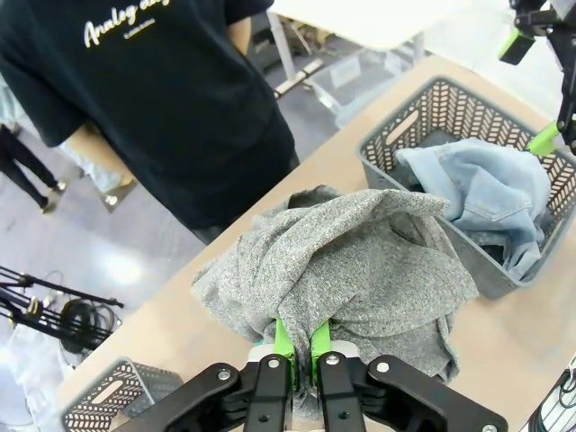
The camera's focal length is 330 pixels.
closer one (the point at (x=549, y=270), the point at (x=15, y=198)) ... the point at (x=549, y=270)
further back: the point at (x=13, y=176) or the point at (x=448, y=49) ... the point at (x=13, y=176)
lens-to-point at (x=49, y=357) distance ... 1.56 m
d(the point at (x=549, y=270), the point at (x=479, y=297)) ... 0.14 m
the point at (x=499, y=331) camera depth ... 0.38 m
the point at (x=49, y=357) to the point at (x=499, y=331) dist ... 2.31 m
depth at the point at (x=479, y=297) ... 0.41 m
real distance the point at (x=15, y=198) to the point at (x=13, y=176) ... 0.99 m
